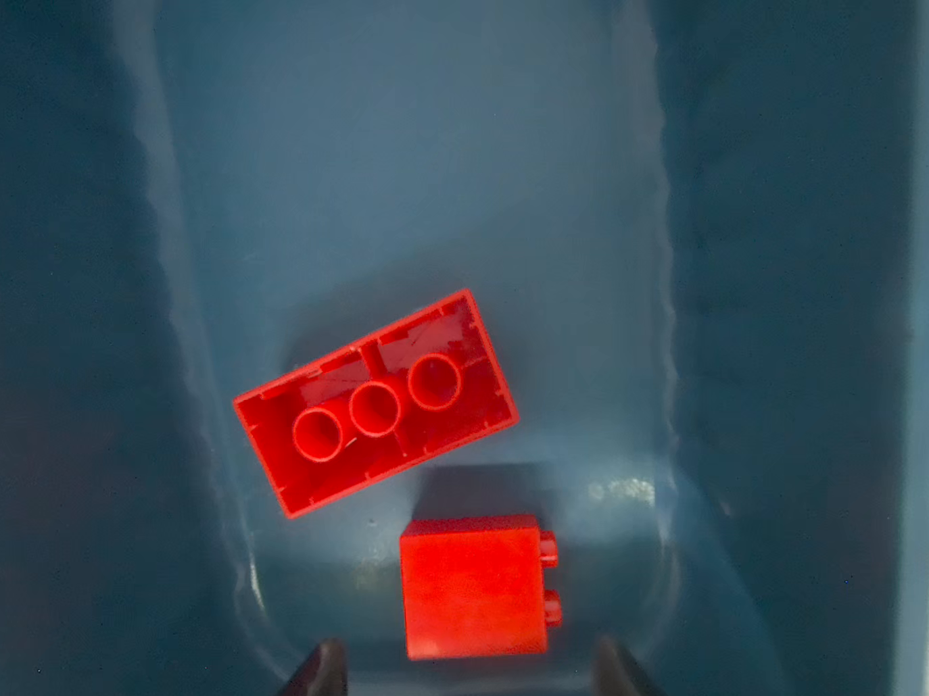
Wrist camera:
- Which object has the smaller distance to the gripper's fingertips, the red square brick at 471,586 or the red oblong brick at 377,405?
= red square brick
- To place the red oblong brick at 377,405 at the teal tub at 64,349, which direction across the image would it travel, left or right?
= left
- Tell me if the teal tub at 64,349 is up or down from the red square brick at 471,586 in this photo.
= up
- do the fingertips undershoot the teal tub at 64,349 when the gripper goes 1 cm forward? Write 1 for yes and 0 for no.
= 1
